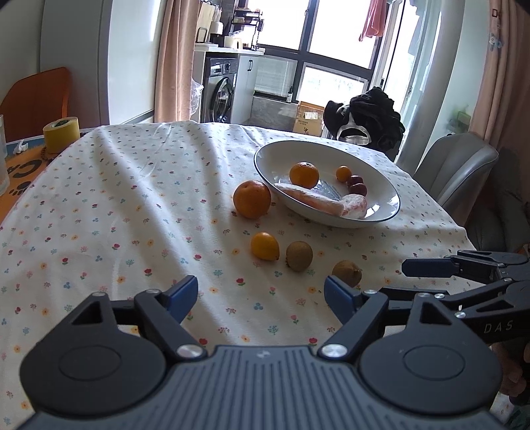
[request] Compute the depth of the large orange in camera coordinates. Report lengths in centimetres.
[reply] 25.6
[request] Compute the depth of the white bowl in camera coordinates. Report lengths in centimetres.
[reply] 34.1
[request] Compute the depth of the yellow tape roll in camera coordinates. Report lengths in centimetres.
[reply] 32.3
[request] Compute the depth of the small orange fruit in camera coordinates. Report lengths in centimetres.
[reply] 22.2
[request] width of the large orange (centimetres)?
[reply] 4.0
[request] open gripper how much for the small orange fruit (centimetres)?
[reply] 2.7
